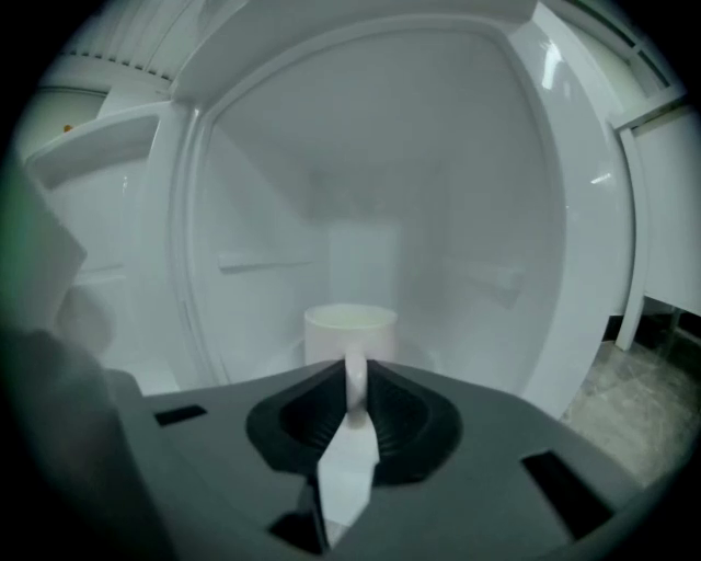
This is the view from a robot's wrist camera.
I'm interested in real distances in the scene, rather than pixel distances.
Point (368, 377) and point (385, 354): distance?
Answer:
0.028 m
What is the distance between the camera and point (408, 241)?
[A] 0.657 m
[B] 0.208 m
[C] 0.370 m
[D] 0.117 m
Answer:
B
Please report the distance between the lens and point (236, 295).
[A] 1.251 m
[B] 0.146 m
[C] 0.611 m
[D] 0.298 m
Answer:
B
Estimate, in the real 3D scene, the distance from point (408, 241) to point (218, 181).
[A] 0.450 m
[B] 1.878 m
[C] 0.221 m
[D] 0.920 m
Answer:
C
Which of these two is further from the camera: point (368, 377), point (385, 354)?
[A] point (368, 377)
[B] point (385, 354)
Answer:
B
Compared with point (218, 181), is point (415, 375) farther from the camera?
[A] No
[B] Yes
Answer:
A
I want to know how far point (330, 365) is from the camera.
[A] 0.194 m
[B] 0.099 m
[C] 0.381 m
[D] 0.050 m
Answer:
B
